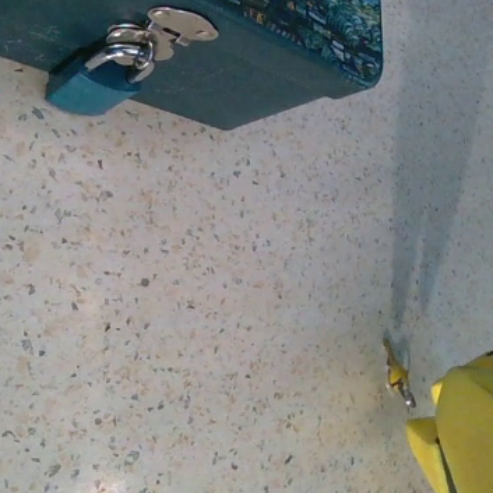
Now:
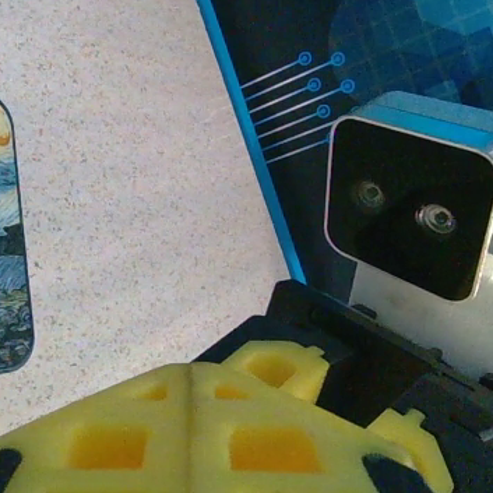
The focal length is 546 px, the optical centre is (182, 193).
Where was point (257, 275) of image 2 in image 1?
out of view
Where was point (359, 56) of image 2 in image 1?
out of view
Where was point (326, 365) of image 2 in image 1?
out of view
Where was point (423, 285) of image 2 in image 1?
on the gripper
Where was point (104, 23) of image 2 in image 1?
out of view
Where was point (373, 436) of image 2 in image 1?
on the gripper
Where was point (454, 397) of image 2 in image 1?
moved
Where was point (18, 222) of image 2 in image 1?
out of view
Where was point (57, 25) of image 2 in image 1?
out of view
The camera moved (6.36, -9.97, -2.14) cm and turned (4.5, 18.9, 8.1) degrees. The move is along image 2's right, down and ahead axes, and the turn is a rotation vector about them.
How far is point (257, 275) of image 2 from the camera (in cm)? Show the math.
Match in image 1: out of view, so can't triangulate
Estimated depth ≈ 60.5 cm
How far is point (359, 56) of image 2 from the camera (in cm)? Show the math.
Match in image 1: out of view, so can't triangulate
Estimated depth ≈ 67.8 cm
